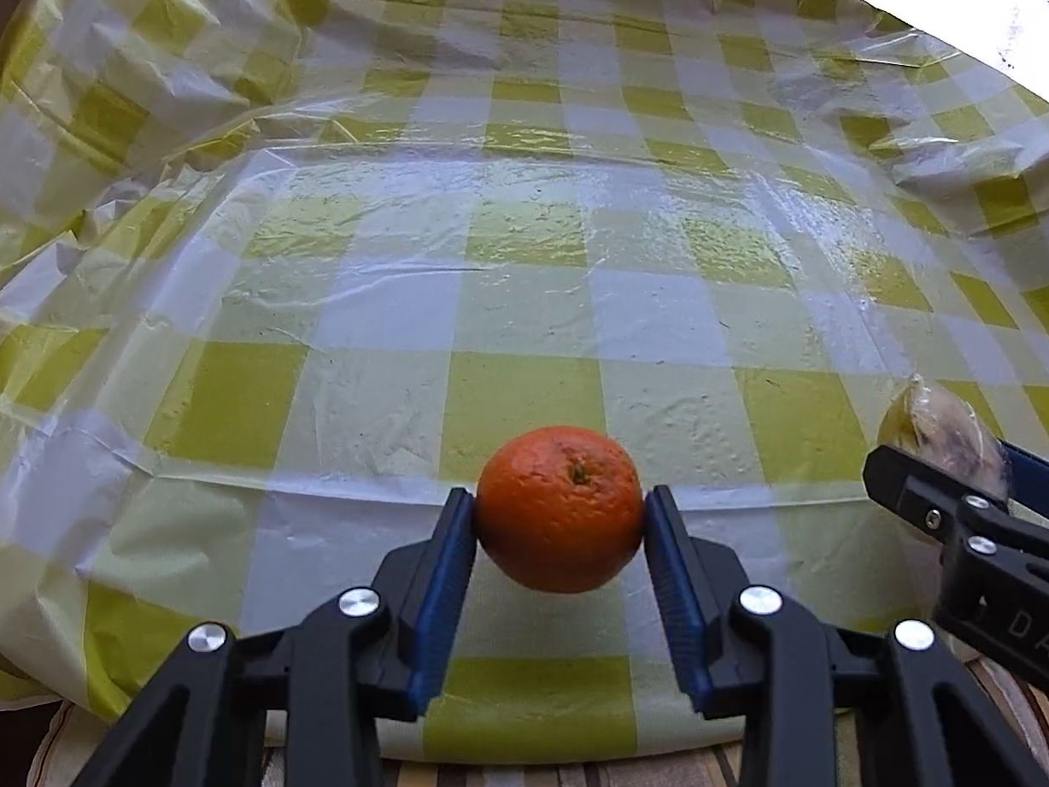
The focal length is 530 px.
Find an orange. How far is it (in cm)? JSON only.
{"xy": [559, 508], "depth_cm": 10.8}
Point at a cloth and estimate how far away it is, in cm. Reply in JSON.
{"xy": [530, 289], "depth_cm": 22.7}
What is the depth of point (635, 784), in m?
0.108
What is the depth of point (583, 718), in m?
0.120
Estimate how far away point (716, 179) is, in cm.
32.8
